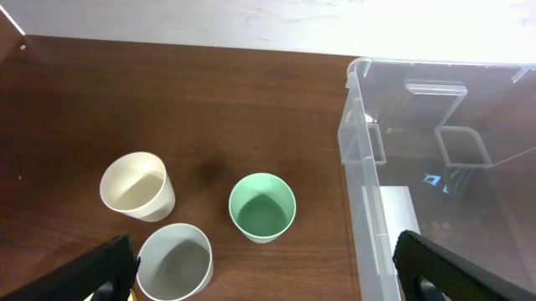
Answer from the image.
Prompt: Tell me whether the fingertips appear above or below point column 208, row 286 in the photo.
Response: above

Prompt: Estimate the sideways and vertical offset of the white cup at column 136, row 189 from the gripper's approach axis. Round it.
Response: left 0.18 m, down 0.13 m

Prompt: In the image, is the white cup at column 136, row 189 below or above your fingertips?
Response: above

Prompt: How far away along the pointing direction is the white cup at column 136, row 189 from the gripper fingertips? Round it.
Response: approx. 0.23 m

